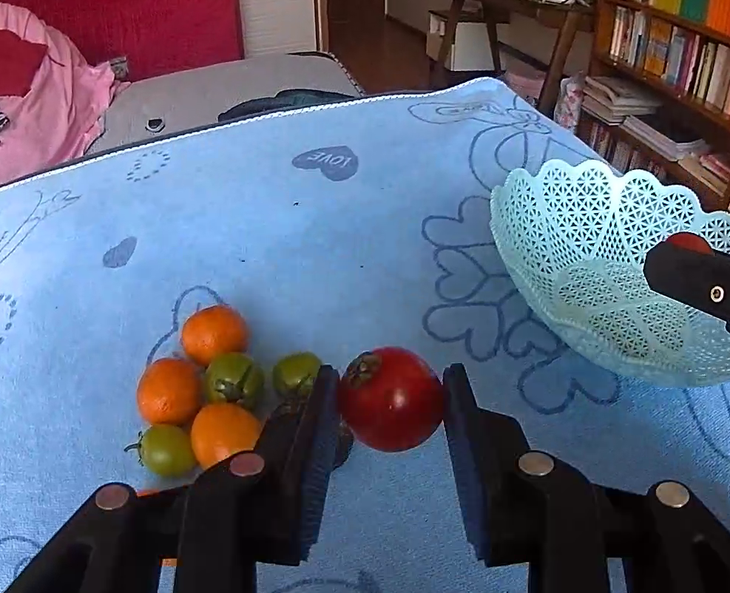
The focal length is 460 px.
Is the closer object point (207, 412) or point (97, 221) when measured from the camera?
point (207, 412)

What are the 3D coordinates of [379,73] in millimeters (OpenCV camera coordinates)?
(87, -1597, 2999)

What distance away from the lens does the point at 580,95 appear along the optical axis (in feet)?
5.320

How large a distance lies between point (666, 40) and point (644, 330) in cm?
157.2

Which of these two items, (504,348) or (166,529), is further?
(504,348)

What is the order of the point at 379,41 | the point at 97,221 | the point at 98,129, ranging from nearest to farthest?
1. the point at 97,221
2. the point at 98,129
3. the point at 379,41

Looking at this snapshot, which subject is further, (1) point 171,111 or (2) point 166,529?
(1) point 171,111

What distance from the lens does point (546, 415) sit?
231mm

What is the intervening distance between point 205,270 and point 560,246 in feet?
0.871

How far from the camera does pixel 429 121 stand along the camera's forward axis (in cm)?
49.5

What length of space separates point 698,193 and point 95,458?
1.642 meters

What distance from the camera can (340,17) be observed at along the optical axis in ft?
14.952

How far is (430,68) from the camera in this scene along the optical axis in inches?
117.02

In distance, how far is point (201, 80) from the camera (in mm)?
1822

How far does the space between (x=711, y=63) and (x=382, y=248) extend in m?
1.485

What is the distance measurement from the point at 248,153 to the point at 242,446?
1.172 ft

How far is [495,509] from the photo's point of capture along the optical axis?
2.68 inches

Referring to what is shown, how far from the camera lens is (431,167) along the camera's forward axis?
0.416 metres

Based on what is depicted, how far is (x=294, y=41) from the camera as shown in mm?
2985

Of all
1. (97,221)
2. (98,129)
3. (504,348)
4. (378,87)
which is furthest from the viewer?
(378,87)

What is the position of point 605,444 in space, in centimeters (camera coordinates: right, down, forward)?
(12.8, 8.2, 21.2)

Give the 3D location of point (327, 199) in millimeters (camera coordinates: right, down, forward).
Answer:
(-33, -84, 388)

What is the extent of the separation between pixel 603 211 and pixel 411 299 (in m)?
0.173
